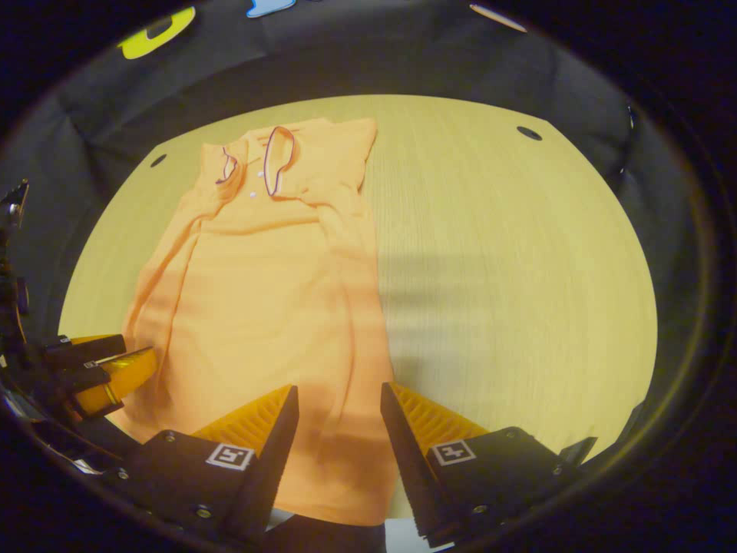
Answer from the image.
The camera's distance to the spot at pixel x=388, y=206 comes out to 9.5 in.
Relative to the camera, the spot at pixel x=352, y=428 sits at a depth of 5.7 in.
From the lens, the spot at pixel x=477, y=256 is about 8.2 in away.
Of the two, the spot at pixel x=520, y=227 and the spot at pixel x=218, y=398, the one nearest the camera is the spot at pixel x=218, y=398.
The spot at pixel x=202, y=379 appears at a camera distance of 6.4 in.
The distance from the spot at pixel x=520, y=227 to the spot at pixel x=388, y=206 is 5.7 in.
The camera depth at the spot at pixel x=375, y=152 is 11.6 in.
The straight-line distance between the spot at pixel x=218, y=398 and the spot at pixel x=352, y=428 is 4.6 in.
